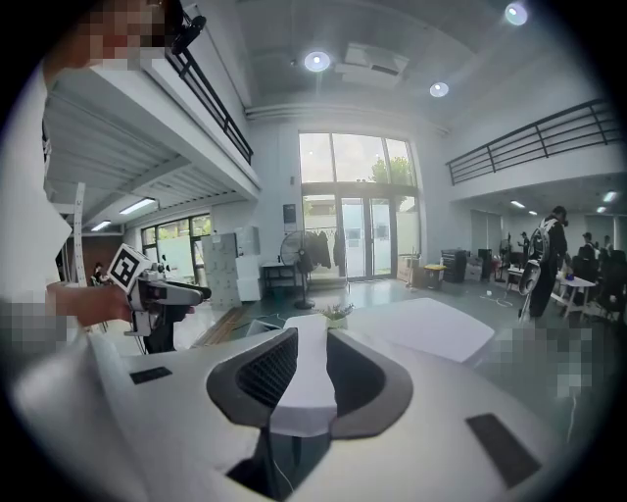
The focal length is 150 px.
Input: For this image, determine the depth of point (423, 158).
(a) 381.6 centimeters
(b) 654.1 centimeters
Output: a
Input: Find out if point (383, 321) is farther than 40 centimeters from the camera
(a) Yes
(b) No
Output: a
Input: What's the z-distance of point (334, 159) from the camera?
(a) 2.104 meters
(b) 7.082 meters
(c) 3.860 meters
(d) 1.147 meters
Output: c
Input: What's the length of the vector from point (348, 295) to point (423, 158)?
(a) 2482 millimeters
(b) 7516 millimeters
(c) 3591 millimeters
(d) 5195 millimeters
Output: d
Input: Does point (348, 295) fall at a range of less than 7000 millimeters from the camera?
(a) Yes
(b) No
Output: a
